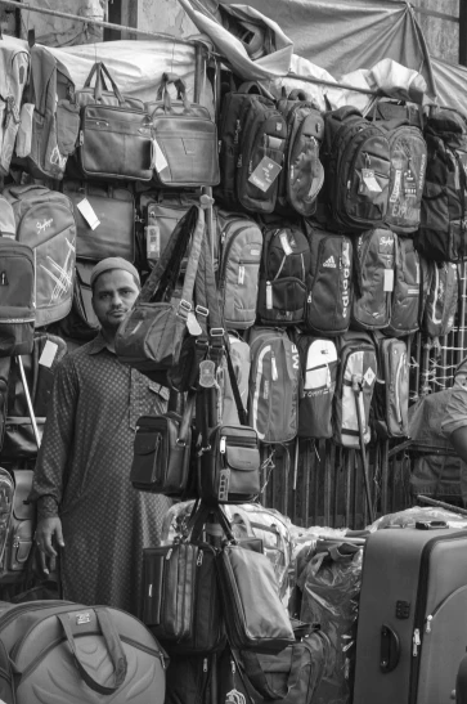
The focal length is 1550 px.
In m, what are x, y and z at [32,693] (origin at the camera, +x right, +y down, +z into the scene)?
(-0.63, 1.07, 4.89)

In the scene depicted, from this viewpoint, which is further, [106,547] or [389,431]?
[389,431]

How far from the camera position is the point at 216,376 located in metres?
5.40

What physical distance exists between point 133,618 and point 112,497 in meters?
1.05

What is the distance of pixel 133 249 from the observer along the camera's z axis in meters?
8.52

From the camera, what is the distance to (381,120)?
33.5ft

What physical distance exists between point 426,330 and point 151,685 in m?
5.59

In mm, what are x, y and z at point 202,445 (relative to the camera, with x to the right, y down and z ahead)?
(-107, 324, 5356)

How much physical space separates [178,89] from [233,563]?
4400mm

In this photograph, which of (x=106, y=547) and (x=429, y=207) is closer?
(x=106, y=547)

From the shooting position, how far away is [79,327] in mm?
8366

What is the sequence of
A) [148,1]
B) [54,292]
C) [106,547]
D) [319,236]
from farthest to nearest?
[148,1]
[319,236]
[54,292]
[106,547]

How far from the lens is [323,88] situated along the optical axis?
10.1 metres

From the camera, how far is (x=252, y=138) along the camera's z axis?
8.96 meters

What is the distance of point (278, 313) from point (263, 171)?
86 cm

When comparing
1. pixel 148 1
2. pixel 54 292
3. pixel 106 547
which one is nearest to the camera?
pixel 106 547

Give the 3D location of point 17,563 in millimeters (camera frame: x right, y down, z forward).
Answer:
(-1093, 1067, 7866)

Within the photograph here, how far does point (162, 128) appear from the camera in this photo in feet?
27.9

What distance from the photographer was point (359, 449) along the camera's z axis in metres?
10.1

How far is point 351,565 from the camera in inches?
271

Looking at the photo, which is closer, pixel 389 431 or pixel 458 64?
pixel 389 431

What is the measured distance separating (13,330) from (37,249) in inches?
19.5

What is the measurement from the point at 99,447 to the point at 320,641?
4.30ft
